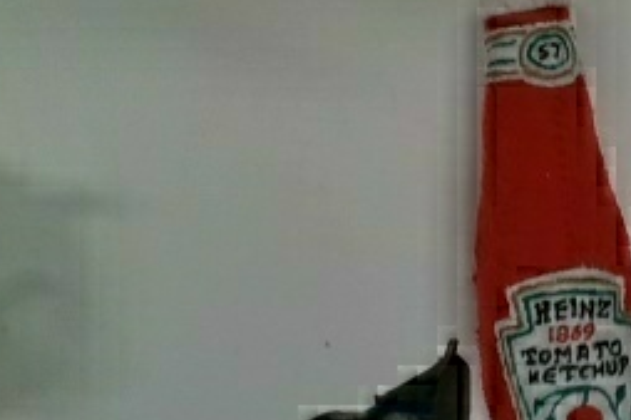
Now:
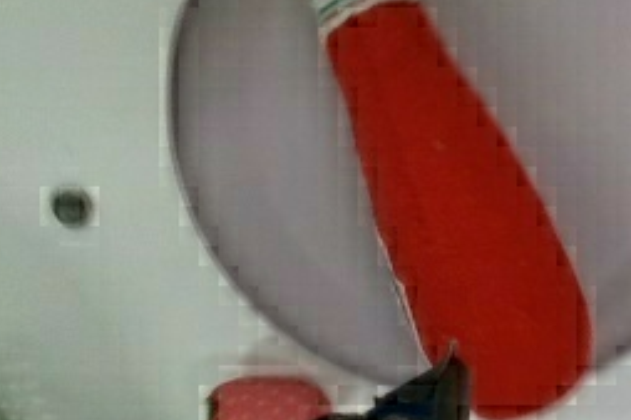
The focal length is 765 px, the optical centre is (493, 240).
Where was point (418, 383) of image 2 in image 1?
on the gripper
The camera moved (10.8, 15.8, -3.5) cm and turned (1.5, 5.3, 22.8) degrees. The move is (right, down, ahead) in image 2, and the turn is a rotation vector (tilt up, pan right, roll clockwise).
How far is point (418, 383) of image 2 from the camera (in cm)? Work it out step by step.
Match in image 1: it moves with the camera, so can't triangulate
Estimated depth ≈ 13.8 cm
